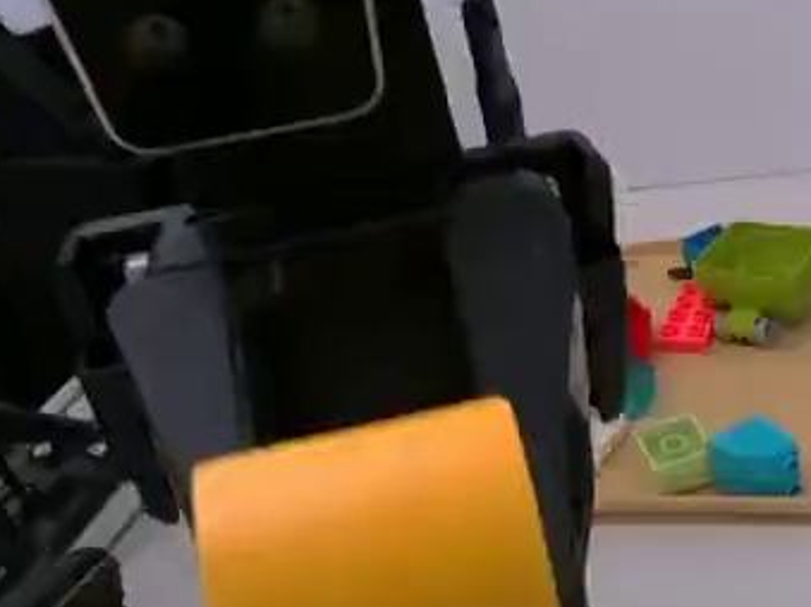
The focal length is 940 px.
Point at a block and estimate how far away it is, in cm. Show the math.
Pixel: (673, 455)
Opposite edges: (663, 420), (687, 491)
Apparent size = √((687 - 663)² + (491 - 420)²) = 75 px
True size ≈ 3.7 cm
Distance from the camera = focal length × true size / apparent size = 940 × 3.7 / 75 = 46.4 cm
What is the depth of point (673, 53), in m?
0.740
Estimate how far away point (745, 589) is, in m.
0.412
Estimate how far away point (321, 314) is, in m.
0.157
